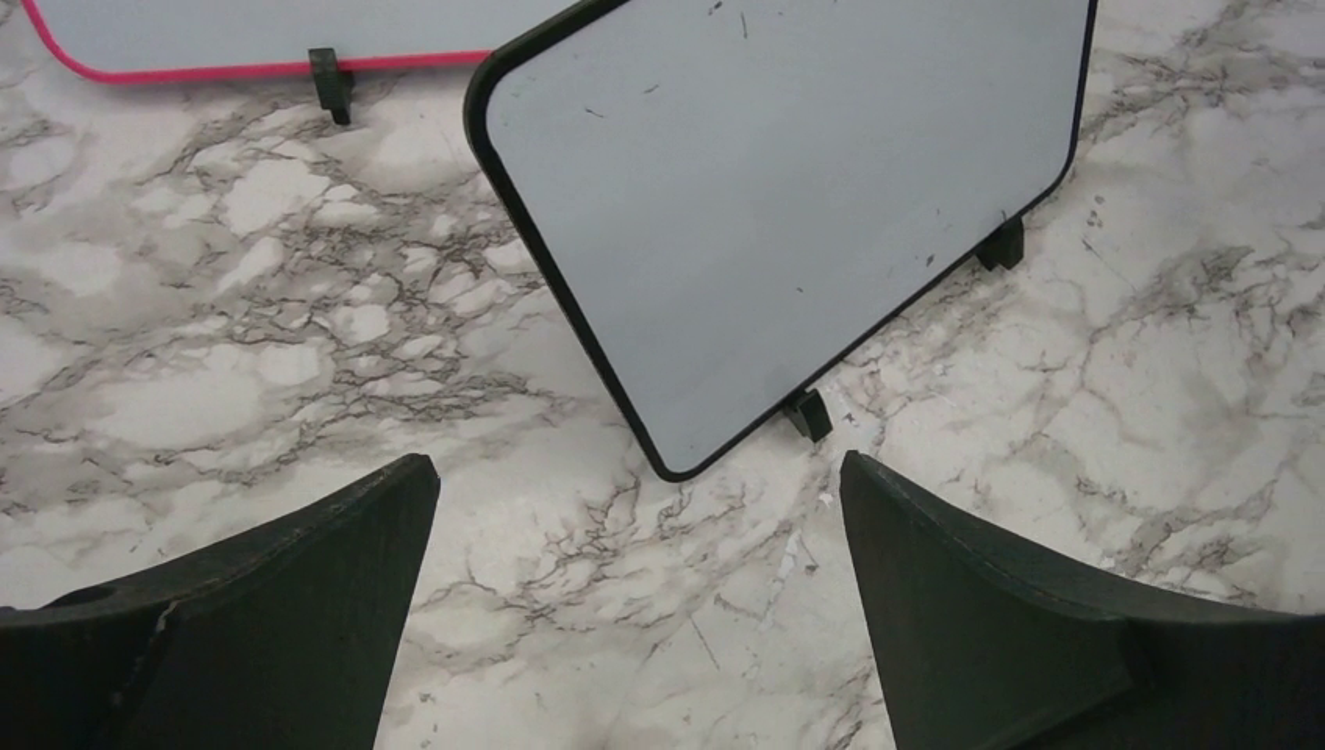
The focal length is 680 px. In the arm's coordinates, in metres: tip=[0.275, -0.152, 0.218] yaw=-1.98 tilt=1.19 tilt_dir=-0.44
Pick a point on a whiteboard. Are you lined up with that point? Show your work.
Whiteboard: pixel (757, 157)
Going straight down, the gripper lands at: (619, 546)
Error right in the image: about 0.047 m
Error up in the image: about 0.131 m
Image right, in the arm's axes = (cos(yaw), sin(yaw)) = (cos(-1.98), sin(-1.98)) = (-0.398, -0.917)
Image up, in the arm's axes = (-sin(yaw), cos(yaw)) = (0.917, -0.398)
Move = error right * image right + error up * image up = 0.047 * (-0.398, -0.917) + 0.131 * (0.917, -0.398) = (0.101, -0.095) m
Target = tip + move = (0.275, -0.152) + (0.101, -0.095) = (0.376, -0.247) m
Length of the move = sqrt(0.101^2 + (-0.095)^2) = 0.139 m
Lined up (within 0.02 m)? 0.139 >= 0.02, so no
